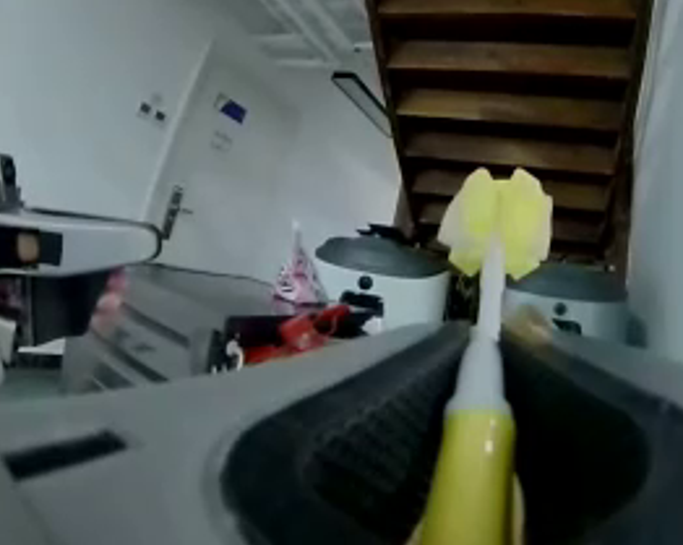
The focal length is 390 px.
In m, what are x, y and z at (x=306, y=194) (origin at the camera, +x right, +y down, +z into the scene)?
(-0.323, -0.671, 3.576)

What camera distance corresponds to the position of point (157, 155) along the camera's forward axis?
2.38m

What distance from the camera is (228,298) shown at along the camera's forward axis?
942 mm

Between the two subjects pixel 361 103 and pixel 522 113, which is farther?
pixel 361 103

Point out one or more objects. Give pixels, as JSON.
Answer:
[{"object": "brush", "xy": [457, 515]}]

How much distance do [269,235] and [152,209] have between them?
1.05 m

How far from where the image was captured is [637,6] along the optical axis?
3.105ft

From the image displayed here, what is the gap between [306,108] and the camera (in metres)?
3.32

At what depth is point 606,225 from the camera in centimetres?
184.4

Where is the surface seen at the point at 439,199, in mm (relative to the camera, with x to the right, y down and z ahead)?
(590, -439, 2398)

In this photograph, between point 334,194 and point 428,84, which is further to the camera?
point 334,194

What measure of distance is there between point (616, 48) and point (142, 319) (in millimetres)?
1853

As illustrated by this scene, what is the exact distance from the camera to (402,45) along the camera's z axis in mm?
1662

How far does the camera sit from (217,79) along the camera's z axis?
2537 mm

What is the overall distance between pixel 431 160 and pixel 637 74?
119.6 cm

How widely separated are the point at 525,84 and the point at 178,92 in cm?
205.7

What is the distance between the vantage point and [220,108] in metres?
2.63

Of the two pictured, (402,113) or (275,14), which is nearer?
(402,113)
